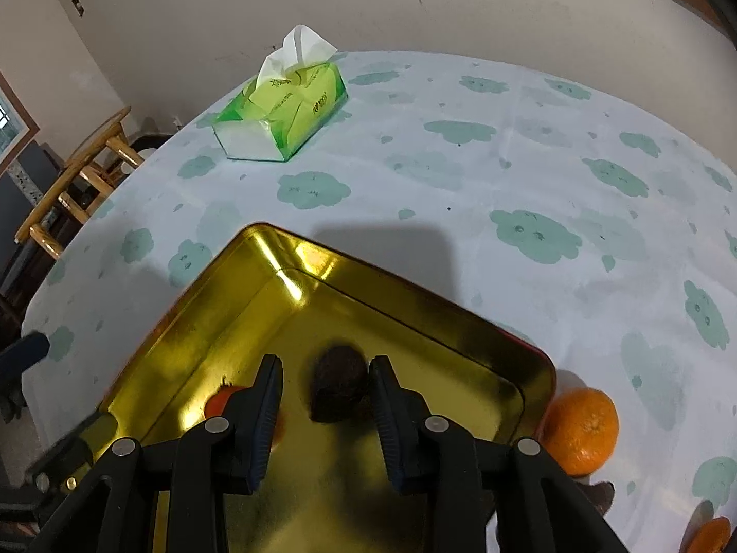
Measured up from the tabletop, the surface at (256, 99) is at 6 centimetres.
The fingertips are 4 centimetres off the tabletop.
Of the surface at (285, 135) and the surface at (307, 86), the surface at (285, 135) is lower.
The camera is 16 centimetres above the tabletop.
